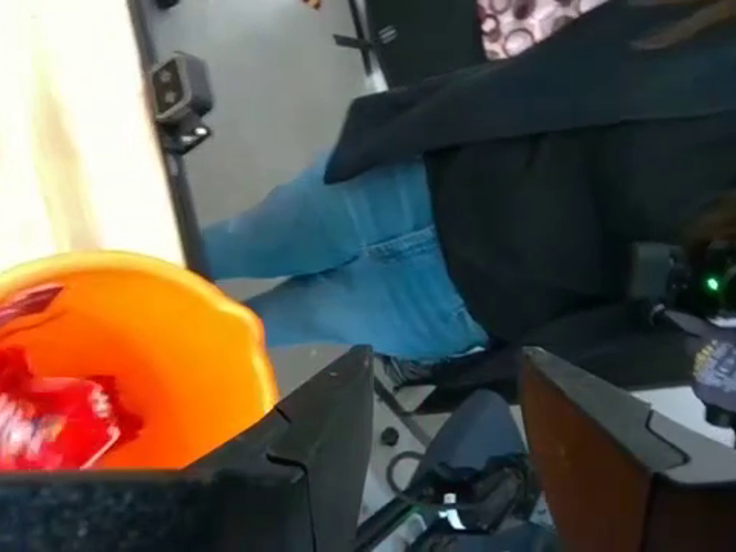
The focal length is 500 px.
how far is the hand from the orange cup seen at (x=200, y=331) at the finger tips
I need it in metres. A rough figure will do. 0.21m
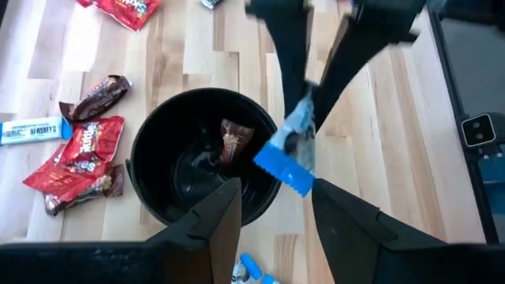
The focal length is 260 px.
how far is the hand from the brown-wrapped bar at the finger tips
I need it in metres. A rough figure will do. 0.20m
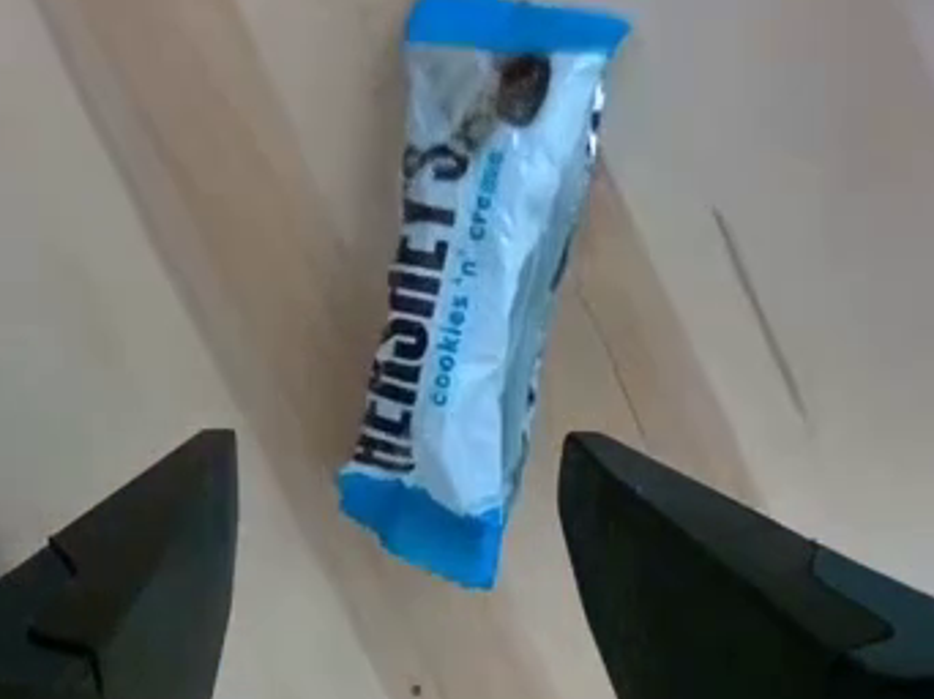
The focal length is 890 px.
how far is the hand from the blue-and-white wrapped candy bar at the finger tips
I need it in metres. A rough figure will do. 0.03m
